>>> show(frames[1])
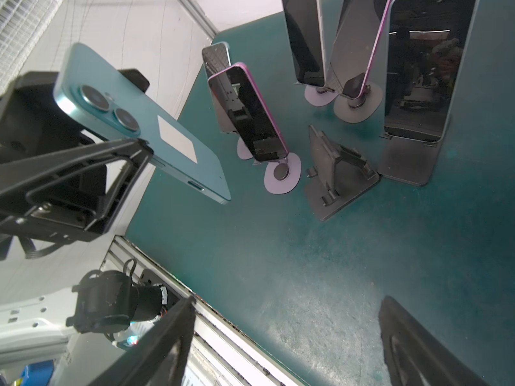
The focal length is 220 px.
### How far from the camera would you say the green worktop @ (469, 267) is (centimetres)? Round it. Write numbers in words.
Twenty-two centimetres

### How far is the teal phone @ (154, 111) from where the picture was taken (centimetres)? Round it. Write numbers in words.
Nineteen centimetres

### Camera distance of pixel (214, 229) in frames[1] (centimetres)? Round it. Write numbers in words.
Forty-nine centimetres

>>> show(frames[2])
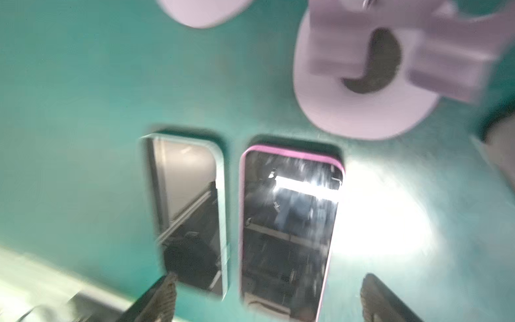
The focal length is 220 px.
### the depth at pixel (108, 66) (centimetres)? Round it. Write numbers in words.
Nineteen centimetres

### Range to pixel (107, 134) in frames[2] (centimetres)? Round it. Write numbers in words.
Twenty-one centimetres

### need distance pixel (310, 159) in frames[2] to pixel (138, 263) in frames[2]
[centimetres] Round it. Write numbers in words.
Twenty-two centimetres

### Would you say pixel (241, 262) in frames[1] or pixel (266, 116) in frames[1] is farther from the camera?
Pixel (241, 262) in frames[1]

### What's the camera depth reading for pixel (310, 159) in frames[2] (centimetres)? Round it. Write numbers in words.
Fifteen centimetres

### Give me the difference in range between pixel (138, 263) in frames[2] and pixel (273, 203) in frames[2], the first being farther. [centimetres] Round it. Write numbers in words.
Eight centimetres

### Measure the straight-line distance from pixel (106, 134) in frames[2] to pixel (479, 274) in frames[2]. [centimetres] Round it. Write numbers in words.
Thirty-one centimetres

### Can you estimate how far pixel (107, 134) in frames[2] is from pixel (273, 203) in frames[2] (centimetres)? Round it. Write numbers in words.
Sixteen centimetres

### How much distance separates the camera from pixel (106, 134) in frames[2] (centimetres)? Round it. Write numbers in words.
Twenty-one centimetres

